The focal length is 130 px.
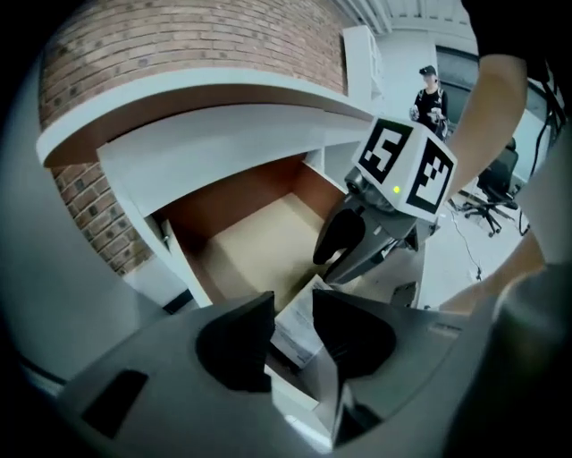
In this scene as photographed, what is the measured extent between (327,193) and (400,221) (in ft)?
0.665

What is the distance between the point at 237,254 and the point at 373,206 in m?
0.236

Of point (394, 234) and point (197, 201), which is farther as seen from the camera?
point (197, 201)

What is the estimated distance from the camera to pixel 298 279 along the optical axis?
248 mm

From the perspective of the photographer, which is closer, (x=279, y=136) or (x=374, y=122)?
(x=374, y=122)

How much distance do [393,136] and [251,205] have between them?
25.9 cm

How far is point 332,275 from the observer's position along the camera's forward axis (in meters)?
0.153

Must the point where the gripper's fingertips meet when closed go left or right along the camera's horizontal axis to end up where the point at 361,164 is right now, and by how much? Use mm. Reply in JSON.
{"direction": "right", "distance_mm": 69}

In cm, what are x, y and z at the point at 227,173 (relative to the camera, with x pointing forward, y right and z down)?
(14.6, -7.4, -6.3)

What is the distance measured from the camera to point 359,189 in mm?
135

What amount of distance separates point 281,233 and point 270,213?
0.193ft

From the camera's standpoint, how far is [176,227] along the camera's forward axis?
0.165 m

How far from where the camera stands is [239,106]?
11.2 cm

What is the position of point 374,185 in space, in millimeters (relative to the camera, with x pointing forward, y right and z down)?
(126, 90, -43)

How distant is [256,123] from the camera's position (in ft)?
0.452

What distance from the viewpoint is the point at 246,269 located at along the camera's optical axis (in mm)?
235

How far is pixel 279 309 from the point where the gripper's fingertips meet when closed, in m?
0.139

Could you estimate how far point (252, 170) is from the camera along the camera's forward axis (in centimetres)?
21.2

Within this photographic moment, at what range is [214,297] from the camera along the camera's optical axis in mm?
141

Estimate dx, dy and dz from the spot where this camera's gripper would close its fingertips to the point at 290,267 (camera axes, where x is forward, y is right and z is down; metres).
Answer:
(0.148, -0.006, 0.028)

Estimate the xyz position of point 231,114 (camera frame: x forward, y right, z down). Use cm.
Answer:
(11.2, -6.2, -11.9)

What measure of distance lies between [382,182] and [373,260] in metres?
0.081

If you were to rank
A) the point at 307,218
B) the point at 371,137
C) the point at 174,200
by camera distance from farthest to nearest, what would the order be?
the point at 307,218 → the point at 174,200 → the point at 371,137

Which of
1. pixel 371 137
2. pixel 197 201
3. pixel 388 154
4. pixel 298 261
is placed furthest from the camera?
pixel 298 261

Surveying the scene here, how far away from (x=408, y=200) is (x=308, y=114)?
209 millimetres

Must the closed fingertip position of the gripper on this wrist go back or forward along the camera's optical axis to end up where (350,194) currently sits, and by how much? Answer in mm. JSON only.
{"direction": "forward", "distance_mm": 70}

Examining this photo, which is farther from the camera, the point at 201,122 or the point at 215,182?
the point at 215,182
